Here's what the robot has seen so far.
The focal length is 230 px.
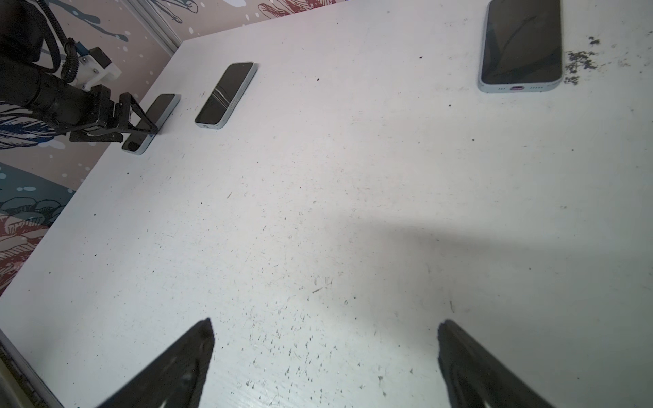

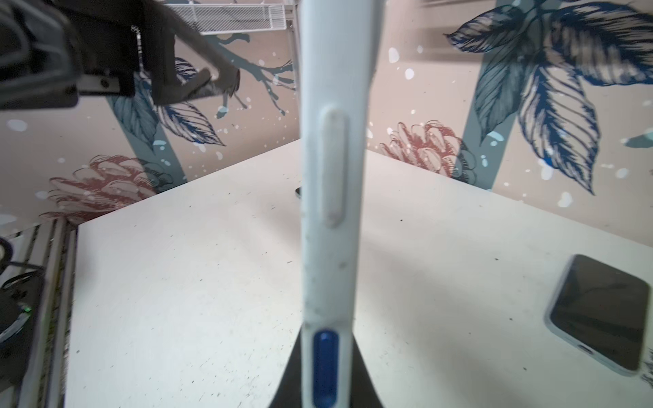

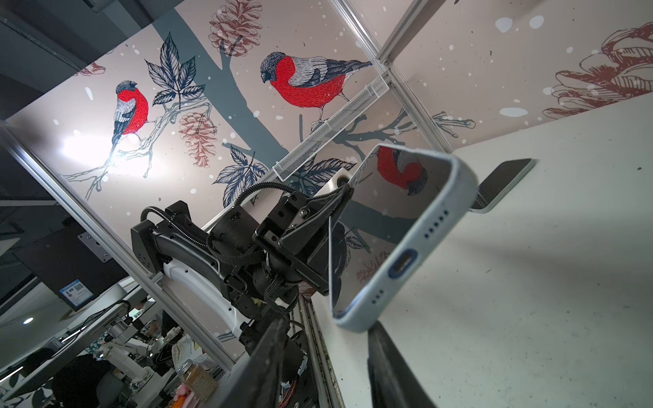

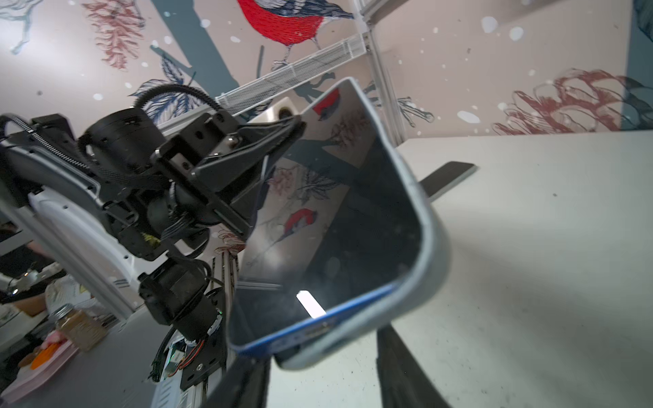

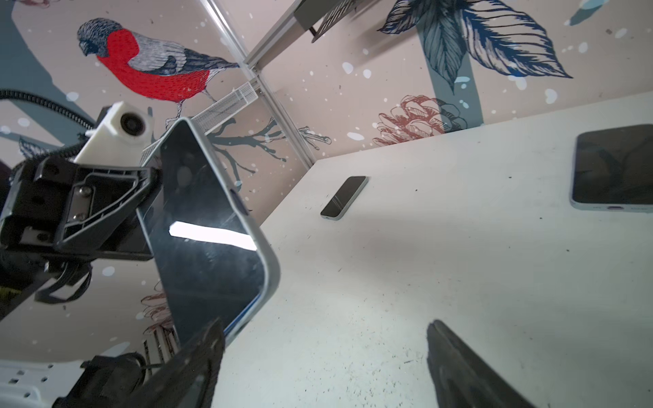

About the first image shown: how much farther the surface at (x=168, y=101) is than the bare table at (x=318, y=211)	22.7 cm
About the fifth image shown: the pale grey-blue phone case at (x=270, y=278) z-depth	11.5 cm
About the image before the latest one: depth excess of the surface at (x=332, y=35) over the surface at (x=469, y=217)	35.1 cm
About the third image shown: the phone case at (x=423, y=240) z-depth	7.2 cm
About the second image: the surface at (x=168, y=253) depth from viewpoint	42.2 cm
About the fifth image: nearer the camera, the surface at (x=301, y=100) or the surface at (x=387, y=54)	the surface at (x=387, y=54)
